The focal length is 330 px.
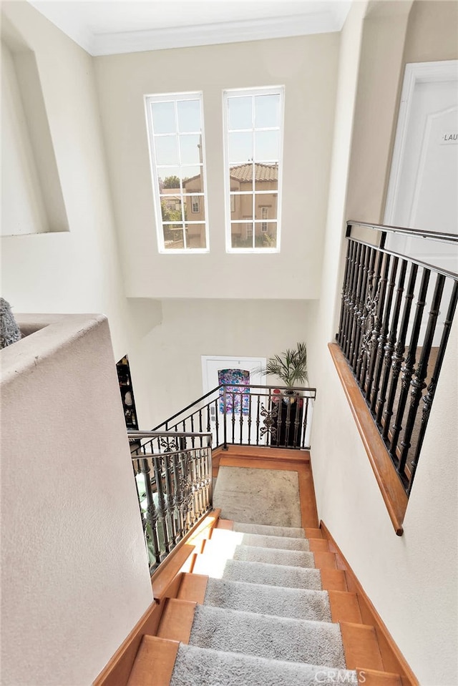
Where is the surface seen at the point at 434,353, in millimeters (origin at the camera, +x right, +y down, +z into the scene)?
(1723, 84, 2740)

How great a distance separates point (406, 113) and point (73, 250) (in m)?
3.08

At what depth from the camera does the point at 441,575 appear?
94cm

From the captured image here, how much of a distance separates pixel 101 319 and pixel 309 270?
3.38 metres

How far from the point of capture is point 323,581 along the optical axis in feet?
6.59

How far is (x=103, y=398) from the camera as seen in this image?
0.98m

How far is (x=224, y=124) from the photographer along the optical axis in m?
3.51

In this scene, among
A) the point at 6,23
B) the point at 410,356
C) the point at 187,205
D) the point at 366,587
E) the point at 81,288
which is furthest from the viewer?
the point at 187,205

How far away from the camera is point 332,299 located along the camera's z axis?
10.0ft

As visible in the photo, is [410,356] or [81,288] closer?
[410,356]

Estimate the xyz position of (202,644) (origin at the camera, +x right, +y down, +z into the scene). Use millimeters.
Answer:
(-114, 1316, 1426)

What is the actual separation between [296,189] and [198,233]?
1.26m

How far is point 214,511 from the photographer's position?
3033 millimetres

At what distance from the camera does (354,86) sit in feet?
8.04

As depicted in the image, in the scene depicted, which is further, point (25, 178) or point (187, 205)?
point (187, 205)

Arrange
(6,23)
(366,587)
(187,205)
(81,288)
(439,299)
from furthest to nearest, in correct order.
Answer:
(187,205) → (81,288) → (6,23) → (366,587) → (439,299)

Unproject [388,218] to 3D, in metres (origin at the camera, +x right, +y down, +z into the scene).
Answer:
(1.34, -1.05, 2.75)

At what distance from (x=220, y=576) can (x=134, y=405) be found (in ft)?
10.5

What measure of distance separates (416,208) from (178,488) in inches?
112

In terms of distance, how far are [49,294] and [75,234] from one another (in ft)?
2.49

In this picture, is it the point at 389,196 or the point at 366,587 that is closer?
the point at 366,587

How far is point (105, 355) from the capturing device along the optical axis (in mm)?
976

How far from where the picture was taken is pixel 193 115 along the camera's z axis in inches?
142
